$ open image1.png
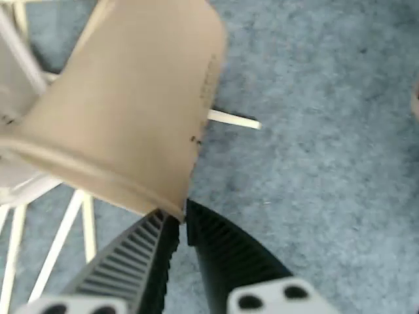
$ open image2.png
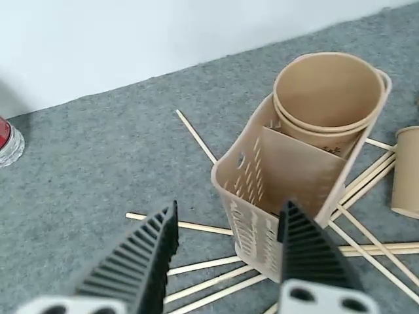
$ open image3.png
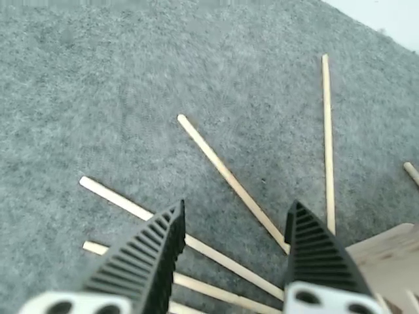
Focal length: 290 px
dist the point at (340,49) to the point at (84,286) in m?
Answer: 0.337 metres
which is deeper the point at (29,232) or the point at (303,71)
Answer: the point at (303,71)
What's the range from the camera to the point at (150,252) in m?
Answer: 0.093 metres
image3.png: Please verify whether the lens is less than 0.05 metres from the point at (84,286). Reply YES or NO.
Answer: NO
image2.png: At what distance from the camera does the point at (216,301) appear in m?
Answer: 0.344 metres
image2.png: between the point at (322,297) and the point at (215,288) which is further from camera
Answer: the point at (215,288)
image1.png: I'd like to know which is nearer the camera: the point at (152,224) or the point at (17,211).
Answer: the point at (152,224)
